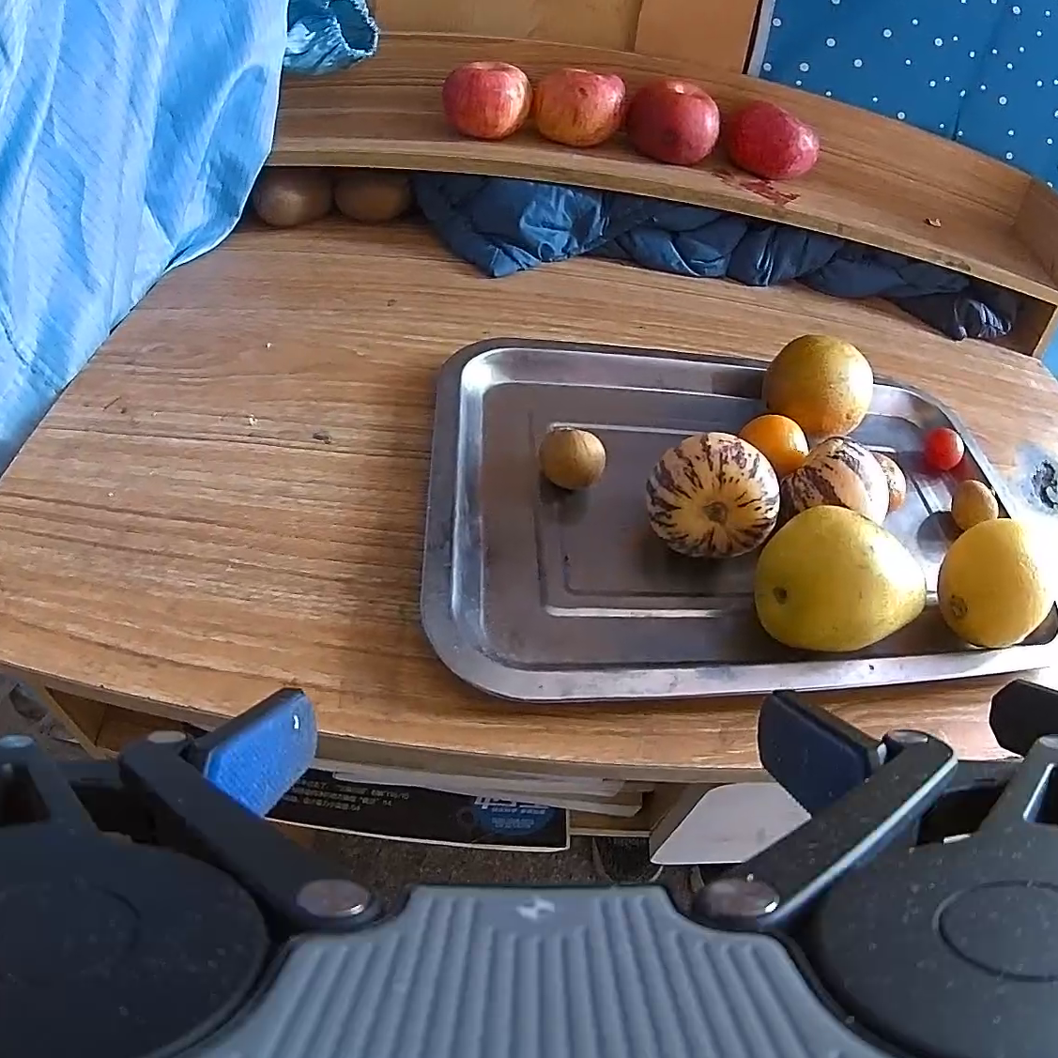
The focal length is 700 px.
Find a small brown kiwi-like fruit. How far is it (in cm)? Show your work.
Position in the image: (570, 454)
Endpoints: (538, 458), (605, 458)
Size in the image = 605 - 538 = 67 px
Actual size: about 2.8 cm
Depth = focal length * actual size / size in the image = 700 * 2.8 / 67 = 29.3 cm
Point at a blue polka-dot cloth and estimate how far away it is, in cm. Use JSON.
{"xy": [992, 9], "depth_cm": 34.9}
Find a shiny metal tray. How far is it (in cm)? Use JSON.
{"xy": [555, 594], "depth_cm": 26.4}
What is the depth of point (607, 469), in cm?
31.4
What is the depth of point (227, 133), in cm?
37.7
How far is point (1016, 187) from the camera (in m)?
0.461
